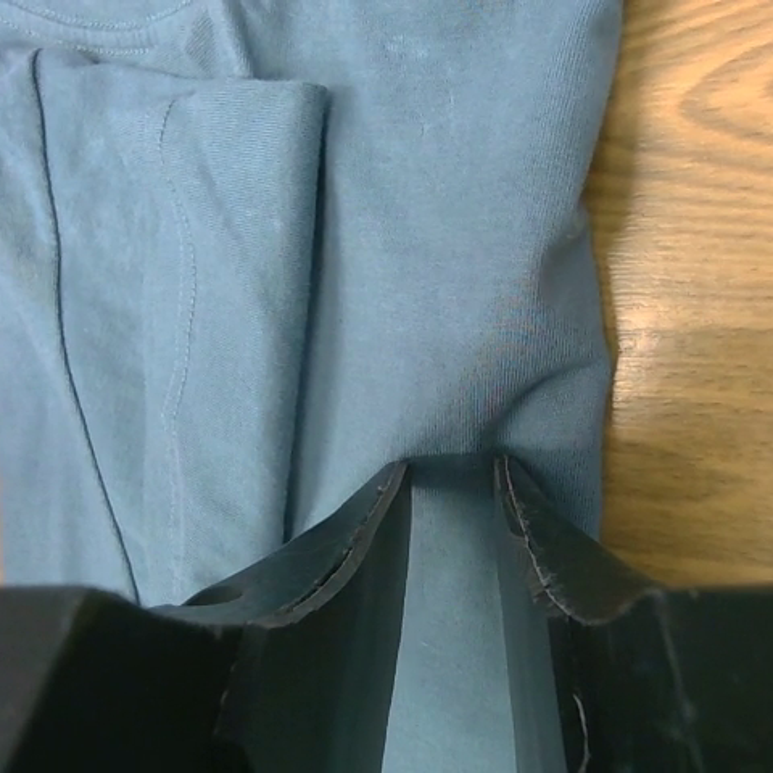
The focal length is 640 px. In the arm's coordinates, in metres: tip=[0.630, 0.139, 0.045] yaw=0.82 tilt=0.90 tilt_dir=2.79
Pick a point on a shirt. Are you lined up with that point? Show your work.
Shirt: at (406, 242)
Going straight down, the gripper lands at: (451, 473)
Gap right in the image: about -0.011 m
Gap up in the image: about 0.054 m
Image right, in the arm's axes = (cos(yaw), sin(yaw)) = (cos(0.82), sin(0.82)) = (0.682, 0.731)
Image up, in the arm's axes = (-sin(yaw), cos(yaw)) = (-0.731, 0.682)
Move = gap right * image right + gap up * image up = -0.011 * (0.682, 0.731) + 0.054 * (-0.731, 0.682) = (-0.047, 0.029) m
Goal = tip + move = (0.630, 0.139) + (-0.047, 0.029) = (0.583, 0.168) m
Length of the move = sqrt((-0.047)^2 + 0.029^2) = 0.055 m
Lined up (within 0.02 m)? 0.055 >= 0.02, so no
